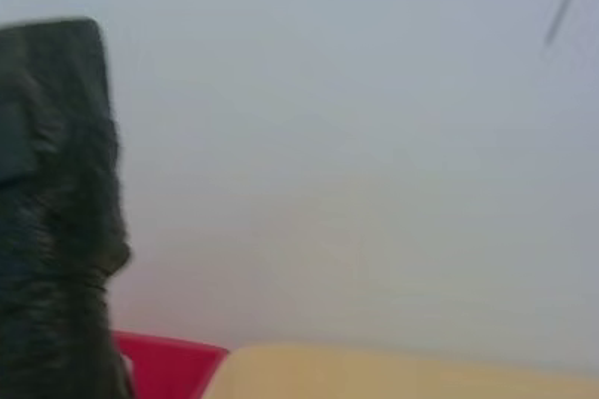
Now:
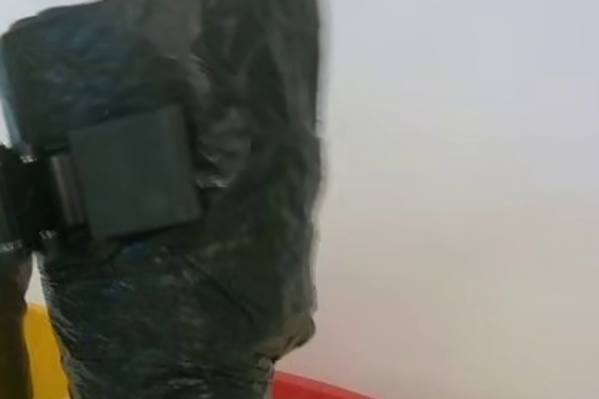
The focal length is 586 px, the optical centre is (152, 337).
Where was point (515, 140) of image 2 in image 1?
[296, 129]
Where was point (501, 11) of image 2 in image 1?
[274, 30]
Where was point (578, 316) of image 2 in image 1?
[356, 265]
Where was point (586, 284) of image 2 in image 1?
[358, 239]
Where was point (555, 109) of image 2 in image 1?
[320, 105]
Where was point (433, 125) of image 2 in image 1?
[237, 119]
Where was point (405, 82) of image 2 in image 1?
[212, 84]
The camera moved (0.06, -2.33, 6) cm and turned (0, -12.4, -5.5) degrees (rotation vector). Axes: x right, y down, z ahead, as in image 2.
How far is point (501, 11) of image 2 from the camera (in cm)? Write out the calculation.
In image 1: (274, 30)
Lens distortion: small
Corrected for the turn = (274, 30) rotated by (0, 12.4, 5.5) degrees = (447, 26)
Shift in x = 447 - 501 = -54 px
Pixels from centre = 447 - 152 = 295 px
Depth = (focal length * move right - pixels from centre * move ahead) / shift = (586 * 0.06 - 295 * 6) / (-54) = (35.16 - 1770) / (-54) = -1734.84 / (-54) = 32.1 cm
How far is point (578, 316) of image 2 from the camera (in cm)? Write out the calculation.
In image 1: (356, 265)
Lens distortion: too large to triangulate
Depth: about 34.9 cm
